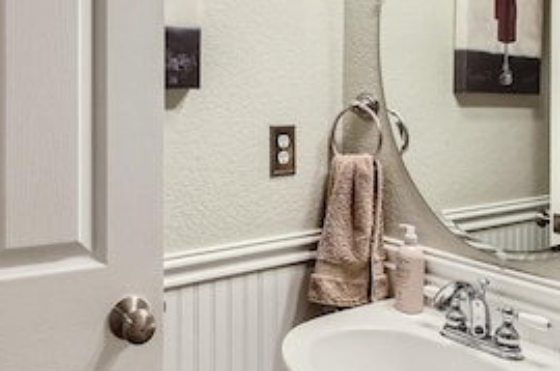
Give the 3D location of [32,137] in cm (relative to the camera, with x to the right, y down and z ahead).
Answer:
(-35, -7, 94)

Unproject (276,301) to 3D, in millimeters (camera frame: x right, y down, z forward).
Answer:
(-14, 268, 1672)

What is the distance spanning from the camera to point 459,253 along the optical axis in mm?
1564

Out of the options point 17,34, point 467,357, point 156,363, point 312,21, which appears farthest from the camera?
point 312,21

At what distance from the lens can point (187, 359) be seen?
1.51 m

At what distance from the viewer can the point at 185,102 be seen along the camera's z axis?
145cm

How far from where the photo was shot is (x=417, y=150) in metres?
1.60

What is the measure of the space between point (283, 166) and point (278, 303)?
325mm

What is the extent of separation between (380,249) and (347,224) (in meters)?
0.10

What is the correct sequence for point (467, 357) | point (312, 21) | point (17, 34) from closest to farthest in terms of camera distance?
1. point (17, 34)
2. point (467, 357)
3. point (312, 21)

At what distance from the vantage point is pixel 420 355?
147cm

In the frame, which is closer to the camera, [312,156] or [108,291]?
[108,291]

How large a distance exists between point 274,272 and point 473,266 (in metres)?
0.44

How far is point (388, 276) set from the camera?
5.51 ft

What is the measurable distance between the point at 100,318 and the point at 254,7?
0.81 metres

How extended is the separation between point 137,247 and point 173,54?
0.48 m

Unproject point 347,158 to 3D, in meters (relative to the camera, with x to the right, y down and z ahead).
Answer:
(0.15, -0.07, 1.64)

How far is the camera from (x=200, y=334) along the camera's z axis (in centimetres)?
153

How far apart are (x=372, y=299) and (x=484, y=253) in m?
0.28

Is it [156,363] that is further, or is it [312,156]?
[312,156]

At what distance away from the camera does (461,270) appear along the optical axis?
1.54 meters

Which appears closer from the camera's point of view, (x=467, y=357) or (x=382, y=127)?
(x=467, y=357)

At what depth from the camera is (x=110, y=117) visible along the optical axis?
3.27 feet
